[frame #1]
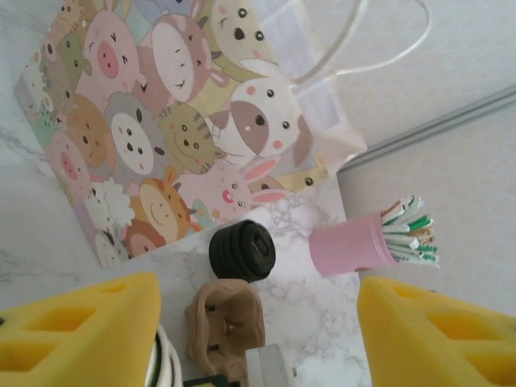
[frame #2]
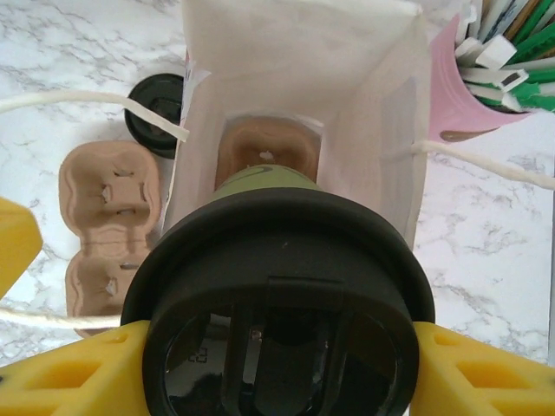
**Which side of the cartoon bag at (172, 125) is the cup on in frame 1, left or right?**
right

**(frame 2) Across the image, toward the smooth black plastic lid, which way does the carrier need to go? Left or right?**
right

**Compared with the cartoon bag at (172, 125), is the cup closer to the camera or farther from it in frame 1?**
farther

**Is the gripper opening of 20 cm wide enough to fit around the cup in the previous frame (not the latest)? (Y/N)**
Y

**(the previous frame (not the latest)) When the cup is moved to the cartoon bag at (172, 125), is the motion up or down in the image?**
up

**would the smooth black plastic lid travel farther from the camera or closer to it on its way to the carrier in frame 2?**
farther

